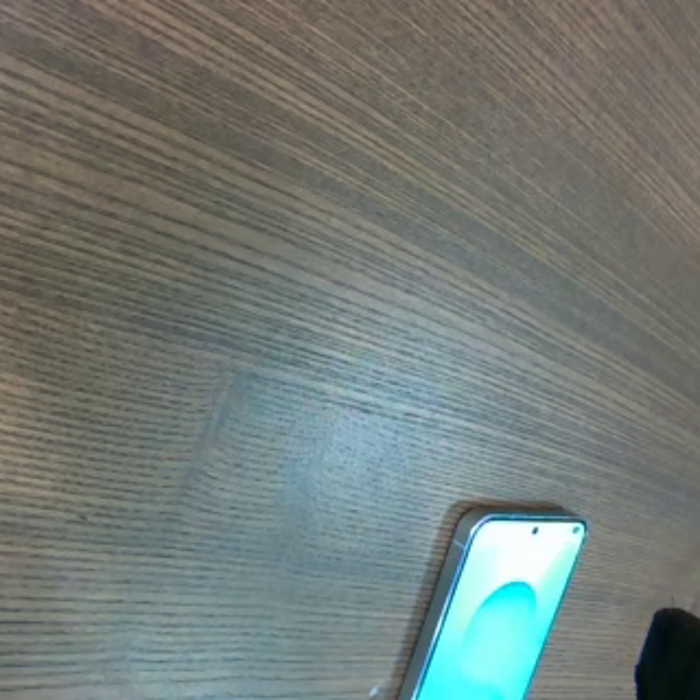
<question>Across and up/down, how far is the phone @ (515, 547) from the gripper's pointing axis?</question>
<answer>You'd move 7.7 centimeters to the right and 8.8 centimeters down.</answer>
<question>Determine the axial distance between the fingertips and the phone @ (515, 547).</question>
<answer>Roughly 13.3 centimeters ahead of the tips.</answer>
